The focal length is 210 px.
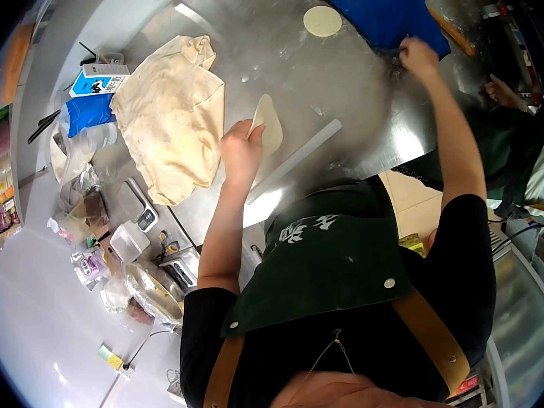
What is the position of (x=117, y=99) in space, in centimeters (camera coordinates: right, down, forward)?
(-56.3, -37.5, 52.7)

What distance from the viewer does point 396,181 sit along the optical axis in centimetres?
120.0

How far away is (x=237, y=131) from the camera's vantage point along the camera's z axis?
32.0 centimetres

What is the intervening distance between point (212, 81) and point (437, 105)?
0.519 meters

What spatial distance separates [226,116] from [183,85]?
0.568ft

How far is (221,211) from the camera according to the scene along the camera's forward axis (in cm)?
35.1

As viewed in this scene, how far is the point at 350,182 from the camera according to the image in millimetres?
507

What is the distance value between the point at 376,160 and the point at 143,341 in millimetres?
1341

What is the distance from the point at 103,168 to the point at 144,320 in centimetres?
80.3

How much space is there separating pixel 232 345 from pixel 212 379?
0.052 m

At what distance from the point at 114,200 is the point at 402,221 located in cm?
177.5

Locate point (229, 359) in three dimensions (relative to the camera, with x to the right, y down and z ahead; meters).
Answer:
(-0.050, 0.176, 0.186)

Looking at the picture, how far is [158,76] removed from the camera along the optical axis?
452mm

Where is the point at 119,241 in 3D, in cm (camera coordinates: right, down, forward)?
(-74.1, 18.0, 80.5)

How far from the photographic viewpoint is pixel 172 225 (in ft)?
2.292

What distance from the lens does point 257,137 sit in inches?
13.86

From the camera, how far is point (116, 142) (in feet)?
2.009

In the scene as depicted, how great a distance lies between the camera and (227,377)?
168 millimetres
